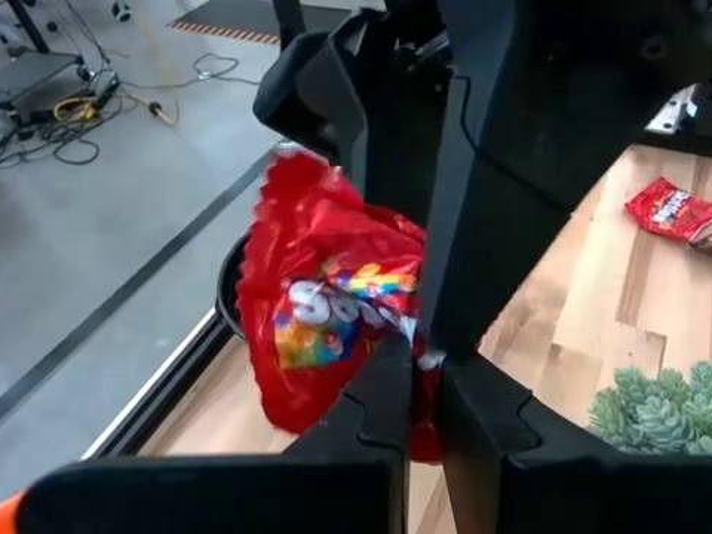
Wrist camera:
Say the depth of pixel [469, 86]. Answer: 8.9cm
Say the depth of the red candy packet seen at [331, 303]. Answer: 11.2cm
Say the depth of pixel [110, 319]. Answer: 163.9cm
Say the depth of pixel [143, 450]. Answer: 40.0cm
Say the depth of pixel [390, 433]. Answer: 6.2cm
